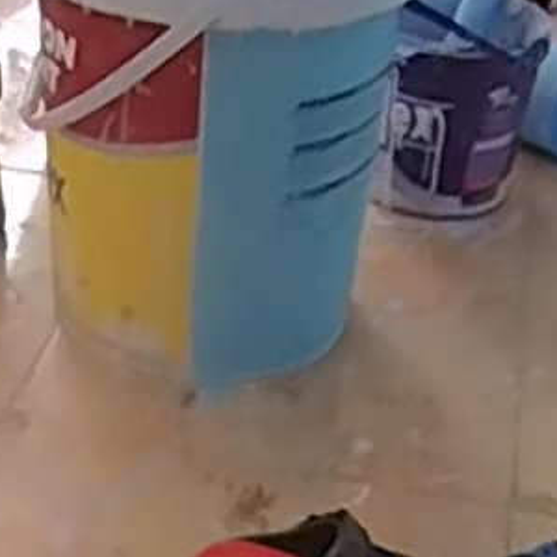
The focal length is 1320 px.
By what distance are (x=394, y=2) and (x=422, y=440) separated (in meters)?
0.338

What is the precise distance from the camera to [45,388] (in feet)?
3.532

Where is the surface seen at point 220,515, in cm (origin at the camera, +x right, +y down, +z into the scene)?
(-4.2, 17.3, 95.1)

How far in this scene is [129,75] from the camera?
942 mm

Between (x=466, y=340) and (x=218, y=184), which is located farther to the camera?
(x=466, y=340)

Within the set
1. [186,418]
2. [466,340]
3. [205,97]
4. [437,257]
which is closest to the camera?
[205,97]

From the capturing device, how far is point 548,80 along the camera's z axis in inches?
57.29

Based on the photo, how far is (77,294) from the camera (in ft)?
3.675

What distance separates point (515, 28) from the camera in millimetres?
1392

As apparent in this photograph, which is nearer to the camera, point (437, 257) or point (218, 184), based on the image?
point (218, 184)

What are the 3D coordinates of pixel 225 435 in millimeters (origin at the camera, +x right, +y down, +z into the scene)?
(-42, 124, 1035)

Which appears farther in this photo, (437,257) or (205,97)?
(437,257)

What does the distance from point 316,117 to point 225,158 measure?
7.5cm

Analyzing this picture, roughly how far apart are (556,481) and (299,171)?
0.307 metres

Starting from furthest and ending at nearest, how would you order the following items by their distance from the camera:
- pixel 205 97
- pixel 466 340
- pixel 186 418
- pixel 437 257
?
pixel 437 257 → pixel 466 340 → pixel 186 418 → pixel 205 97

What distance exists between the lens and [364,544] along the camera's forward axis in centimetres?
84.2

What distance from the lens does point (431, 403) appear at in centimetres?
109.6

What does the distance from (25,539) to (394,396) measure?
0.346m

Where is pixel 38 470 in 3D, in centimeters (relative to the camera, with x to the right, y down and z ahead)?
(-18.1, 14.5, 97.8)

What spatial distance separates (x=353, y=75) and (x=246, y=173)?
0.349 ft

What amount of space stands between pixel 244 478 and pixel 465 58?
0.496 metres

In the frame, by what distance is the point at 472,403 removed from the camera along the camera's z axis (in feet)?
3.603

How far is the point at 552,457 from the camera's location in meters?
1.039
